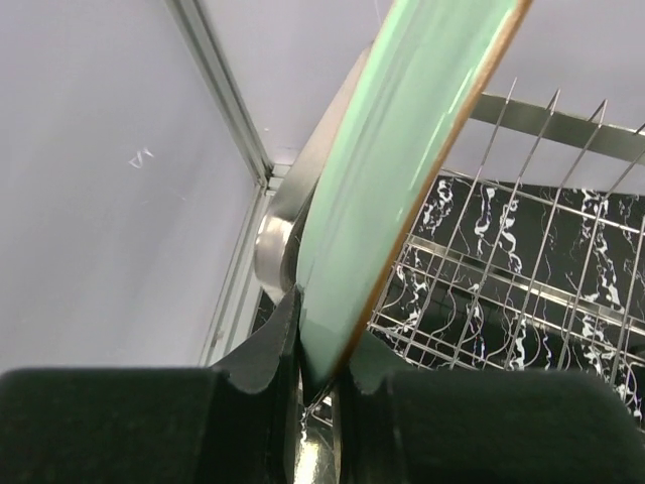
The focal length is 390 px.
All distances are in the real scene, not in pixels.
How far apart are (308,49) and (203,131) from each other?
18.5cm

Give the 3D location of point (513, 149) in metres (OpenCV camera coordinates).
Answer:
(0.293, -0.148, 0.602)

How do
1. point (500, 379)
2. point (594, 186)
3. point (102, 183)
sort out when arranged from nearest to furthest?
point (500, 379)
point (102, 183)
point (594, 186)

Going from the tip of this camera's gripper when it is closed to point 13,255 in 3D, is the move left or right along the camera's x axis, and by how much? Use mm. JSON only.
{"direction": "left", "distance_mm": 244}

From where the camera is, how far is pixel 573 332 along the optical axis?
1.841ft

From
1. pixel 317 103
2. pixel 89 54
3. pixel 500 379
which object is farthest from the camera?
pixel 317 103

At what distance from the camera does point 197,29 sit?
1.552 ft

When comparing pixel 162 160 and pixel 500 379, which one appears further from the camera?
pixel 162 160

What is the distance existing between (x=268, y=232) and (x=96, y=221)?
25.7 centimetres

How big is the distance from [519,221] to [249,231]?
469mm

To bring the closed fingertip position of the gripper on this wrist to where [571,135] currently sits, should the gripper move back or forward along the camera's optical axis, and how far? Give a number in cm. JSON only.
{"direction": "forward", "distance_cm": 13.8}

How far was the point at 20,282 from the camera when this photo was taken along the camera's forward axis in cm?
31.7

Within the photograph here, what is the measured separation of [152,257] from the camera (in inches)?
19.23

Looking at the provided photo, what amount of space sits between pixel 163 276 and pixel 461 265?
0.44m

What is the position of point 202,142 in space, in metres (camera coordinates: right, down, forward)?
(-0.174, -0.147, 0.559)

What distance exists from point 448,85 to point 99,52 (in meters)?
0.40

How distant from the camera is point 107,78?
1.218ft

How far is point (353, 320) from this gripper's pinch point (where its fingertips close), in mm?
63

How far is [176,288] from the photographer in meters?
0.56

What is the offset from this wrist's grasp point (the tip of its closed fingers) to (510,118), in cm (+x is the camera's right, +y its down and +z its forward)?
(14.3, -11.6, 14.6)

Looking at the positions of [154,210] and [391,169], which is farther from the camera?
[154,210]

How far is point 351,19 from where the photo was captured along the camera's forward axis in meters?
0.45

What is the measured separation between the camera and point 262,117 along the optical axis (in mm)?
652

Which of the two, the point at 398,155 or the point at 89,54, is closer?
the point at 398,155

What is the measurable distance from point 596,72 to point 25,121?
576 mm

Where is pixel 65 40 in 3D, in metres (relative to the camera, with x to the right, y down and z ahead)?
(-0.214, -0.170, 0.322)

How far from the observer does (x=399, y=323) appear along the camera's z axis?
1.957 ft
